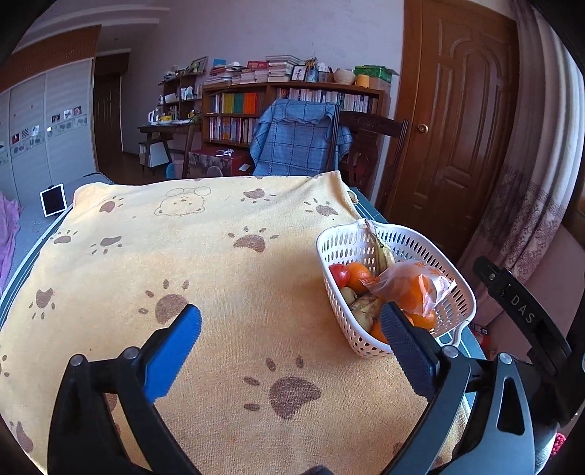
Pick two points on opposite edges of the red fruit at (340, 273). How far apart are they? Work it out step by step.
Real size ≈ 2.7 cm
Opposite edges: (336, 264), (346, 286)
Size in the image = sqrt((346 - 336)^2 + (286 - 264)^2) = 24 px
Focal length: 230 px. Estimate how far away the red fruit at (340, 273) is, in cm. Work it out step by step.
Distance = focal length * real size / size in the image = 230 * 2.7 / 24 = 25.9 cm
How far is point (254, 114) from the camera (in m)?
1.595
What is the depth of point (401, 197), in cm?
143.7
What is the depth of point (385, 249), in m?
0.268
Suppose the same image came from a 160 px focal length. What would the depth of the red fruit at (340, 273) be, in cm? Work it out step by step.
Distance = focal length * real size / size in the image = 160 * 2.7 / 24 = 18.0 cm
